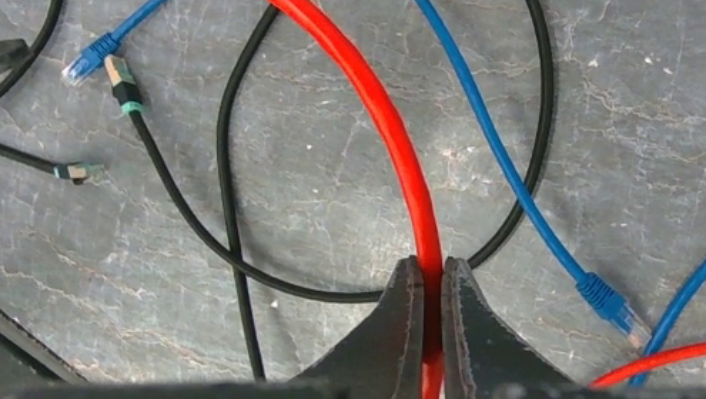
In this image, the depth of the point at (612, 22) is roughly 29.2 centimeters.
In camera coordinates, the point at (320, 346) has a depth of 36.8 centimeters.
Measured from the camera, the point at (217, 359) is 40.0 centimeters away.
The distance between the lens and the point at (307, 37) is 36.8 centimeters.
